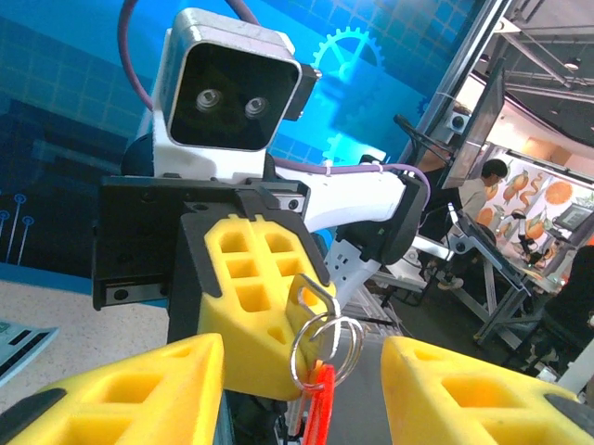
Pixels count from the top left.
<question>In 3D, how far are the fingertips from the red tag (metres)?</question>
<answer>approx. 0.021 m</answer>
